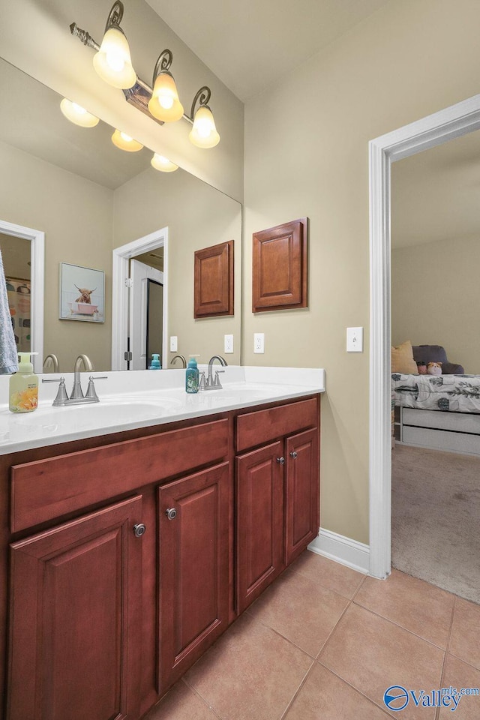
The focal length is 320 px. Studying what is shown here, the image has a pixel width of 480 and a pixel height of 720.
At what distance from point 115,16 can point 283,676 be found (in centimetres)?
245

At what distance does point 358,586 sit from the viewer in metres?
1.44

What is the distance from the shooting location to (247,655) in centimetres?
108

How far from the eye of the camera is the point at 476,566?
156cm

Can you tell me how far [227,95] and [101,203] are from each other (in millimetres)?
1227

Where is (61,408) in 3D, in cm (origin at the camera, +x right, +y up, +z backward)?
(-61, -17, -111)

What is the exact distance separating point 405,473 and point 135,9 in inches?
137

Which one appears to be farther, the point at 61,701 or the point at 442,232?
the point at 442,232

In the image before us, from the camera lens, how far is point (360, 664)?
106 cm

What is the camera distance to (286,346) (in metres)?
1.85

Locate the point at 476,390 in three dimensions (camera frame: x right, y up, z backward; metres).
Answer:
(2.50, -0.32, -3.42)

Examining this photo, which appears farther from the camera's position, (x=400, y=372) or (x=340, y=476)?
(x=400, y=372)

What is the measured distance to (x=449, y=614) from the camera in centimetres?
127

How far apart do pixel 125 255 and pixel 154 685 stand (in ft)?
4.91

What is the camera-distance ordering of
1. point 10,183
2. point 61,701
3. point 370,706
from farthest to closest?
point 10,183 > point 370,706 > point 61,701

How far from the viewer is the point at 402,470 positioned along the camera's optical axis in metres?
2.90

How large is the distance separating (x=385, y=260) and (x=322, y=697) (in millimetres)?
1624

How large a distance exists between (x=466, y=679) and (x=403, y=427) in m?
3.06

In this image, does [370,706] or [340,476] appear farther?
[340,476]

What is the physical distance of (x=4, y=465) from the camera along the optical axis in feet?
2.01

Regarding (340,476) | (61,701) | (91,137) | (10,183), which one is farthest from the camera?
(340,476)

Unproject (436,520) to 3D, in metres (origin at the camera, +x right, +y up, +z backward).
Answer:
(1.22, -0.99, -2.00)

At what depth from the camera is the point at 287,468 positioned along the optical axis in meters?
1.39
